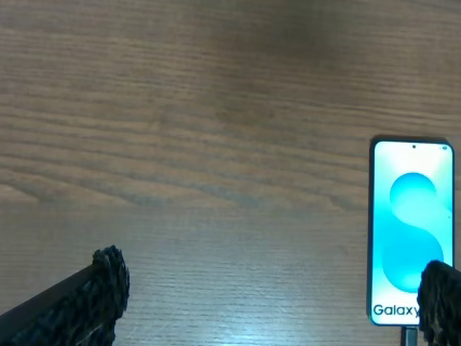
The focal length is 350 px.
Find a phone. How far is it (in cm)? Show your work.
Position in the image: (411, 161)
Edges: (409, 325), (413, 138)
Size in the image = √((413 - 409)² + (325 - 138)²) = 187 px
Real size ≈ 15.9 cm
Depth = focal length · real size / size in the image = 350 · 15.9 / 187 = 29.8 cm
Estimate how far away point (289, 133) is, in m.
0.305
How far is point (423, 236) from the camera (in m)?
0.301
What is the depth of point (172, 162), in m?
0.293
